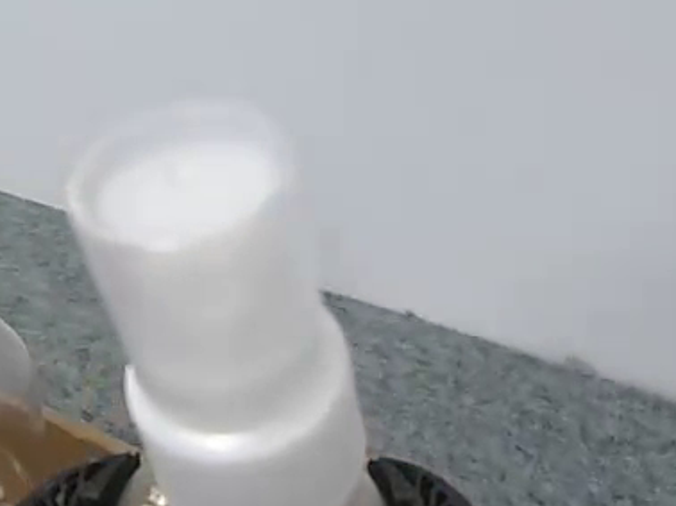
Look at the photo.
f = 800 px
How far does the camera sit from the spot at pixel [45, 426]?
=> 21.1 cm
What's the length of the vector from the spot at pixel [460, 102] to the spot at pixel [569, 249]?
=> 7.4 cm
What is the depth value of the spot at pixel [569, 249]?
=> 32.7 cm
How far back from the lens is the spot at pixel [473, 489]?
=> 28.9 cm
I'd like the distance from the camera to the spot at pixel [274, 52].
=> 31.7 cm
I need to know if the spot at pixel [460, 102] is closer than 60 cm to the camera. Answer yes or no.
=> yes
